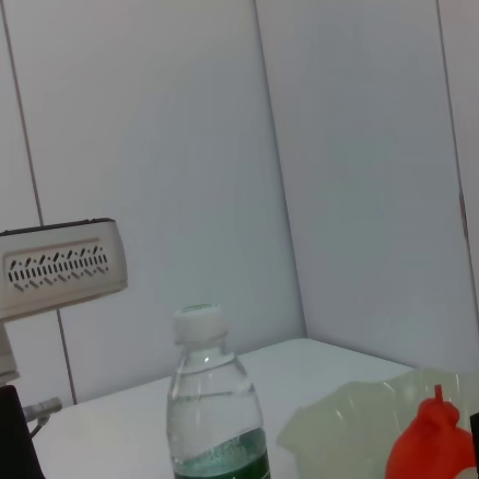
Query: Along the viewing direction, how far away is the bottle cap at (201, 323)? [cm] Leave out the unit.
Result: 40.6
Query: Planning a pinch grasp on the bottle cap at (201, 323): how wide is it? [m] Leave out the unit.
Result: 0.030
